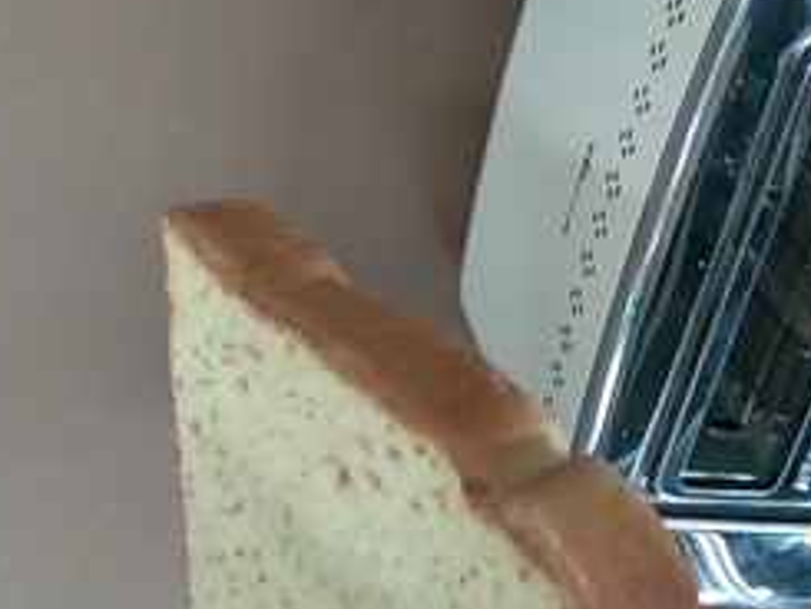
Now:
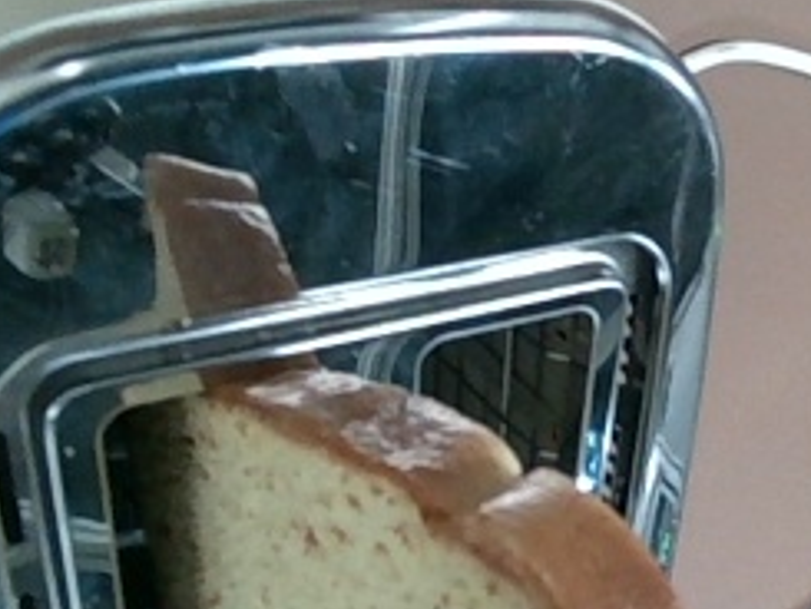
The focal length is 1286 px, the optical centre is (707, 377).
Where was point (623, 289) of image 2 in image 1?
out of view
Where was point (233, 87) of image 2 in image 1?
out of view
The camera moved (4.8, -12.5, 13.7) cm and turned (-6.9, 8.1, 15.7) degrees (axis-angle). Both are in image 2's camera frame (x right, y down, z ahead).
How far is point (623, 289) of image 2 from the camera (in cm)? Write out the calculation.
In image 1: out of view, so can't triangulate
Depth by eye ≈ 24.0 cm
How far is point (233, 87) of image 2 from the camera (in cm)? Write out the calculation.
In image 1: out of view, so can't triangulate
Depth by eye ≈ 17.7 cm
